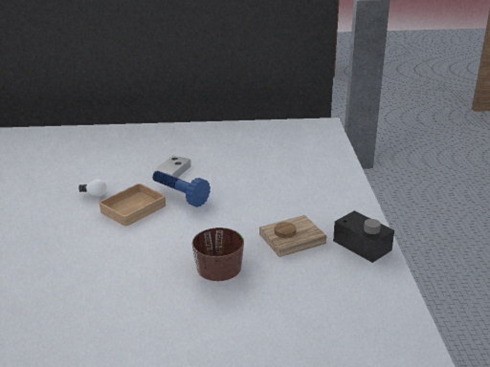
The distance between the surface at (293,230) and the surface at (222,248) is 11 centimeters.
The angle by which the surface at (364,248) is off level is 90 degrees.
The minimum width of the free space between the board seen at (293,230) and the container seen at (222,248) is 5 centimeters.
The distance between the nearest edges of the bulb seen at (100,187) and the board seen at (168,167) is 9 centimeters.
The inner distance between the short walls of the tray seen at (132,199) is 8 centimeters.
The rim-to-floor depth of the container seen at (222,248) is 4 centimeters.
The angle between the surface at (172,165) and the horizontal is 5 degrees.
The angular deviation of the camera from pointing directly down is 61 degrees.
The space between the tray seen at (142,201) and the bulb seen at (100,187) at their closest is 3 centimeters.
